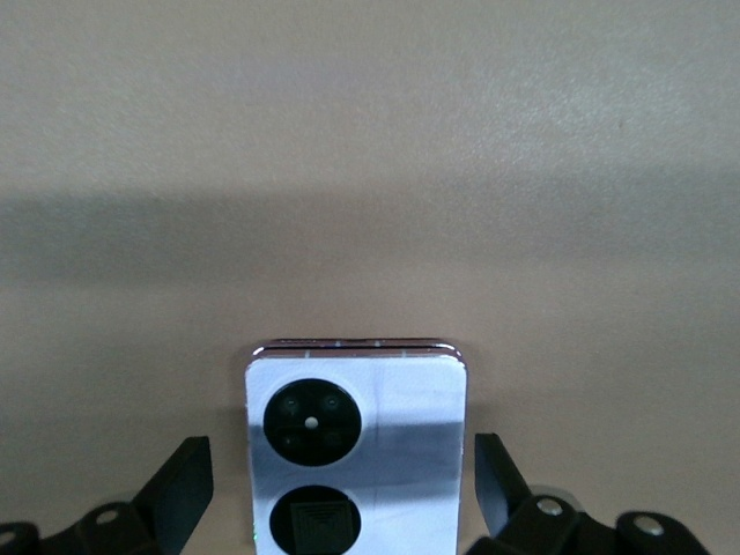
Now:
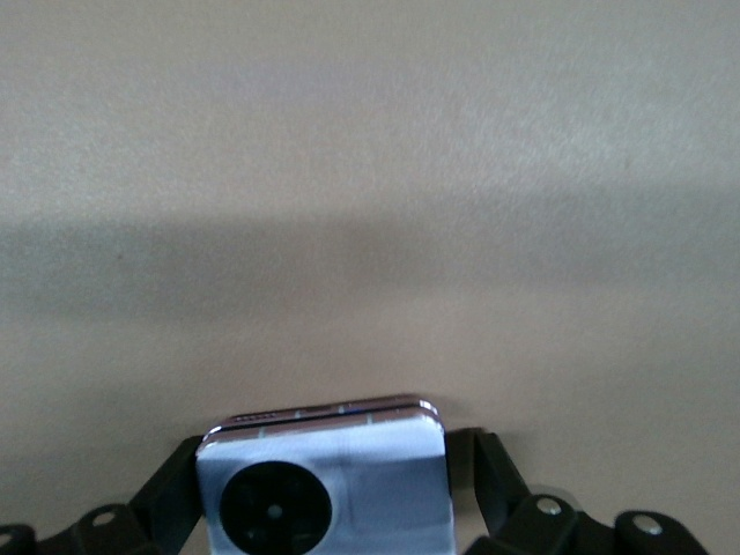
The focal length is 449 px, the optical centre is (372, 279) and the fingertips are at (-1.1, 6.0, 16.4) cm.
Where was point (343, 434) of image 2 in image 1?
[380, 363]
